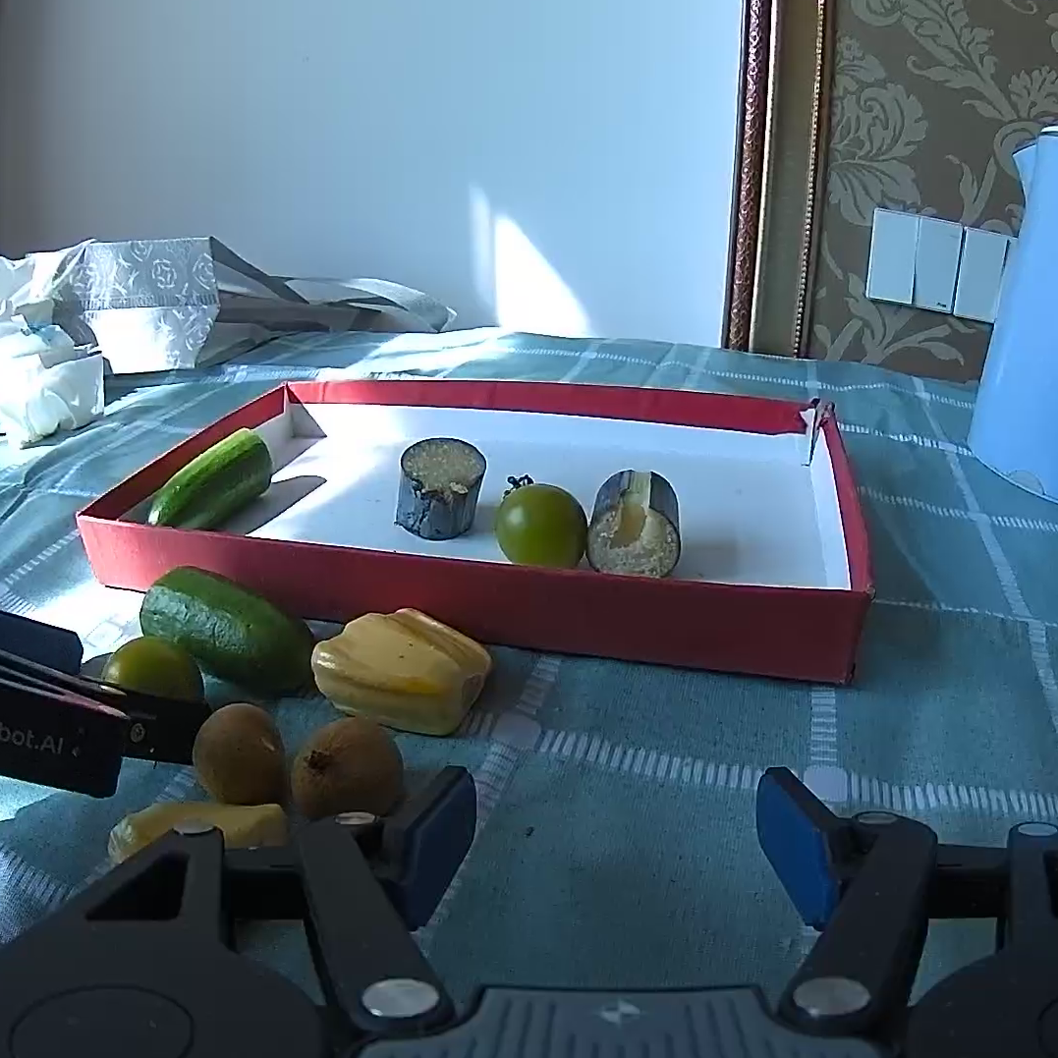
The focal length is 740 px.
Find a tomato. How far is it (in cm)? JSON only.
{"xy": [538, 526], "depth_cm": 26.4}
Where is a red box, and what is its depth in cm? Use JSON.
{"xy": [790, 632], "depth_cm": 22.2}
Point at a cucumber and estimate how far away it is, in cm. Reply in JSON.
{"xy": [233, 632], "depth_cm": 20.8}
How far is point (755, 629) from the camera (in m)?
0.22
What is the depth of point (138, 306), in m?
0.53
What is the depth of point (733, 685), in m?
0.23
